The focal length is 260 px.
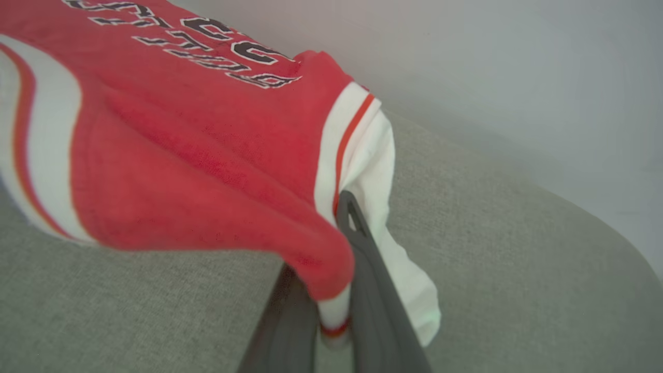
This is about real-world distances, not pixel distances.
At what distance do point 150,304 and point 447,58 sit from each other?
37.7cm

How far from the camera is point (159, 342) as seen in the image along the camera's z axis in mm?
121

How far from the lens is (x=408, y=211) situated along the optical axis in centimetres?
18.9

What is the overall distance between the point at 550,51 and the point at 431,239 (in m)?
0.27

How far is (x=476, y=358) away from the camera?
15.7 centimetres

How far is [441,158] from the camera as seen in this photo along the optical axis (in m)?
0.23

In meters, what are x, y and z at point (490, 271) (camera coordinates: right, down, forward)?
(0.121, 0.066, 0.187)

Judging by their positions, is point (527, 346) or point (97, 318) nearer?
point (97, 318)

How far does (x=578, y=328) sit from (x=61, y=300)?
0.34m

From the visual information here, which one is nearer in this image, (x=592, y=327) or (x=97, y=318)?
(x=97, y=318)

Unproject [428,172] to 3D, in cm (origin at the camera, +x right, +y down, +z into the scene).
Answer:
(8.3, -1.0, 21.3)

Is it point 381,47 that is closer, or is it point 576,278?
point 576,278

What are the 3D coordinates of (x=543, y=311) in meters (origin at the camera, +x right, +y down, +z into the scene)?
(0.164, 0.098, 0.186)

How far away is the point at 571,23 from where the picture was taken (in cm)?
23.7

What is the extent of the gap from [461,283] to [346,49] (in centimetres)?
31.9

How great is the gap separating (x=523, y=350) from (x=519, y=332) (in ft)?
0.04

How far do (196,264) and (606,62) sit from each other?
1.404 ft

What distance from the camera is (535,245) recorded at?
21.1 centimetres

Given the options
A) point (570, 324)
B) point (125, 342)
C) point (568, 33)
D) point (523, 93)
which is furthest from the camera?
point (523, 93)

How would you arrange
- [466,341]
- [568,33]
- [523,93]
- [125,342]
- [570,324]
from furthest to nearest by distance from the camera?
[523,93] → [568,33] → [570,324] → [466,341] → [125,342]

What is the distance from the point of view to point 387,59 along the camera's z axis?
0.34 metres

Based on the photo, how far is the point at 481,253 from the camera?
0.628ft

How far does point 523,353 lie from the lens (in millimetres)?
168
